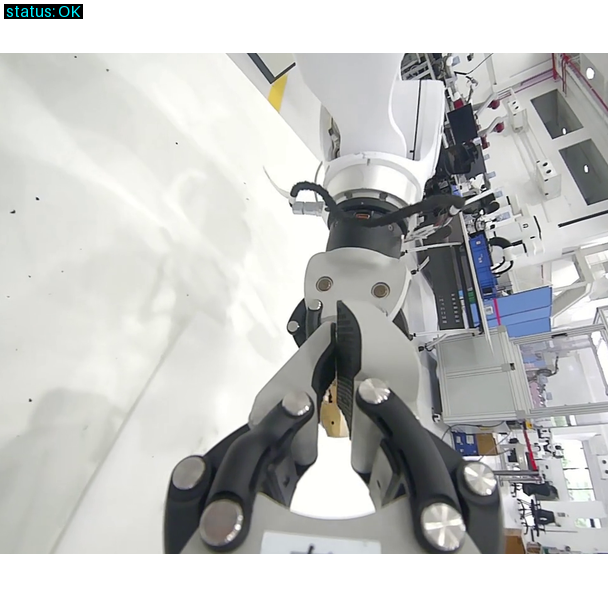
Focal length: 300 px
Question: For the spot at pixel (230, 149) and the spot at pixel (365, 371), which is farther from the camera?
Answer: Farther: the spot at pixel (230, 149)

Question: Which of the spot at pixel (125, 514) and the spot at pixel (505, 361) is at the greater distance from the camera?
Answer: That's the spot at pixel (505, 361).

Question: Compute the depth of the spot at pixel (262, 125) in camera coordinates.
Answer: It's 49.0 cm away.

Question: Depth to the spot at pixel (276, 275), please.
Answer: Its depth is about 40.9 cm.

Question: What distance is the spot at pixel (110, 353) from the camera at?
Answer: Roughly 23.3 cm.

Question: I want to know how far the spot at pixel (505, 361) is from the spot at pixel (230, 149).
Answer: I'd say 312.0 cm.

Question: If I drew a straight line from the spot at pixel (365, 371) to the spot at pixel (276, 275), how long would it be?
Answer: The distance is about 32.0 cm.

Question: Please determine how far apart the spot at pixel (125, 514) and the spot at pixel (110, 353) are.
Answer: Roughly 11.9 cm.

